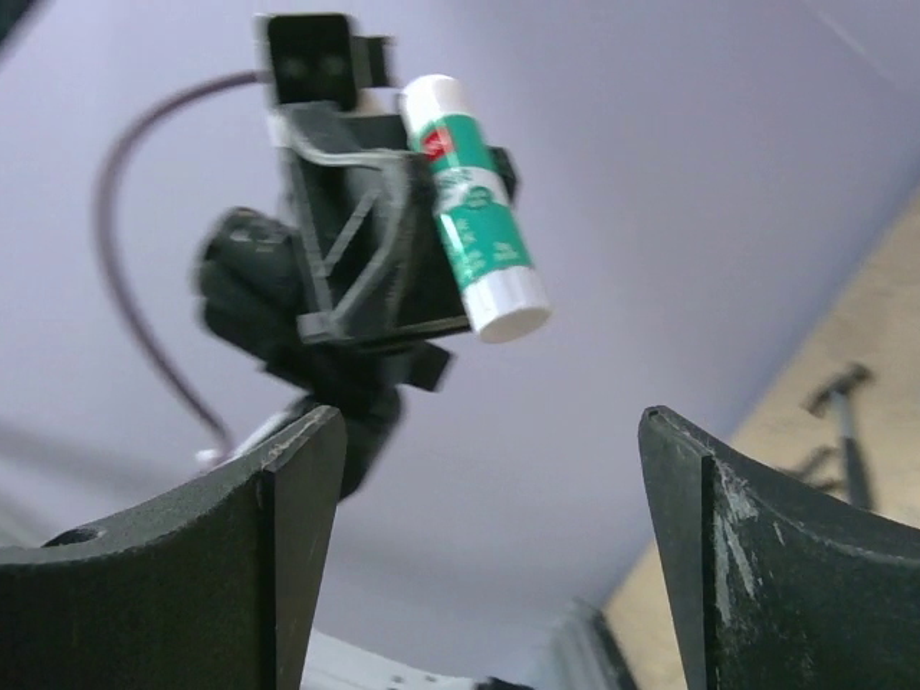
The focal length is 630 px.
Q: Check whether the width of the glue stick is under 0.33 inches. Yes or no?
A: No.
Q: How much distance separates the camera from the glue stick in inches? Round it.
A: 6 inches.
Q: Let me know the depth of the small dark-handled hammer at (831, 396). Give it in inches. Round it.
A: 23 inches.
